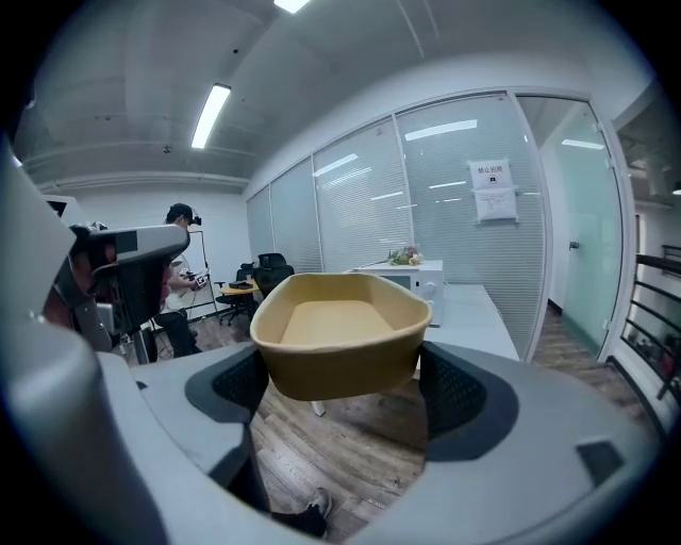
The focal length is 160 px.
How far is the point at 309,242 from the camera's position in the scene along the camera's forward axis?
2.30 m

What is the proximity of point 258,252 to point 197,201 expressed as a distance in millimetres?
1895

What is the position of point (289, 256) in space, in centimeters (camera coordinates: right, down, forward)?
(-87.1, -22.8, 263.0)

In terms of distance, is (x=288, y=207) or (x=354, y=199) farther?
(x=288, y=207)

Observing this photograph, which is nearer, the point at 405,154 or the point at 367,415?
the point at 367,415

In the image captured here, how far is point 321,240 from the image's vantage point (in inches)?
84.83

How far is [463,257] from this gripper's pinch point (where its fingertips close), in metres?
1.54

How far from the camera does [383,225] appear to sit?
1.60 metres

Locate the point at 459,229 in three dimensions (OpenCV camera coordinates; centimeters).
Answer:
(101.1, -34.6, 118.5)

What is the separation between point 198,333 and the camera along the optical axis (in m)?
2.32

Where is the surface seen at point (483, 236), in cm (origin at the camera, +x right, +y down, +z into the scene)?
(118.4, -27.3, 107.2)

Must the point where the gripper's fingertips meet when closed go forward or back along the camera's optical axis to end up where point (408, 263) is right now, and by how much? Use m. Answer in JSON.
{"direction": "forward", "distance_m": 0.749}

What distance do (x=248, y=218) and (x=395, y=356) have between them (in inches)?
169.25

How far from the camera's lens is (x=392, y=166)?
142.1cm

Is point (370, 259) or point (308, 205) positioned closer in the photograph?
point (370, 259)

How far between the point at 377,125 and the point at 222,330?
151.38 inches

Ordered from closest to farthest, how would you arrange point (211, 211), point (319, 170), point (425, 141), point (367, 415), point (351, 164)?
point (367, 415)
point (425, 141)
point (351, 164)
point (319, 170)
point (211, 211)

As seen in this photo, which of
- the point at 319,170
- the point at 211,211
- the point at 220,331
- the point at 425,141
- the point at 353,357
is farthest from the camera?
the point at 211,211

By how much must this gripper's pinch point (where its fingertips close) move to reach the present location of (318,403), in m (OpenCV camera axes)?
(-0.168, 0.974, 0.905)

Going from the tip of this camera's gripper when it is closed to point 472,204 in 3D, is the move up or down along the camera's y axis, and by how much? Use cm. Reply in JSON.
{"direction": "up", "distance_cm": 59.5}

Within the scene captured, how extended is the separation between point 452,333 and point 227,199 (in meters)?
4.62

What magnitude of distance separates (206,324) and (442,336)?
4008 mm

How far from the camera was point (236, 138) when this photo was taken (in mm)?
2710

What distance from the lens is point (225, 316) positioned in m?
3.00

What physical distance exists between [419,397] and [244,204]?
4781mm

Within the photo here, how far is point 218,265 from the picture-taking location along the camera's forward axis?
3.13 metres

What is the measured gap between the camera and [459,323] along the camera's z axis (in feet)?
2.21
